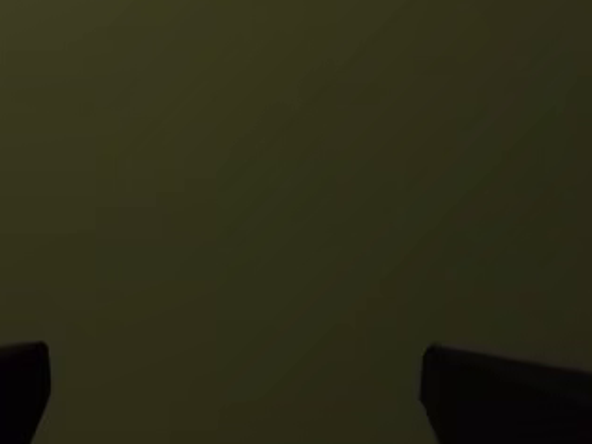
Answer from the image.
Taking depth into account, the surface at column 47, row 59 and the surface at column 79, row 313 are 25.2 centimetres apart.
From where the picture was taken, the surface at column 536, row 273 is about 62.8 centimetres away.
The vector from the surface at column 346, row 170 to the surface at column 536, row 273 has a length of 22.2 centimetres.
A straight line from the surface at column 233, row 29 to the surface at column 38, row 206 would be 25.5 centimetres long.
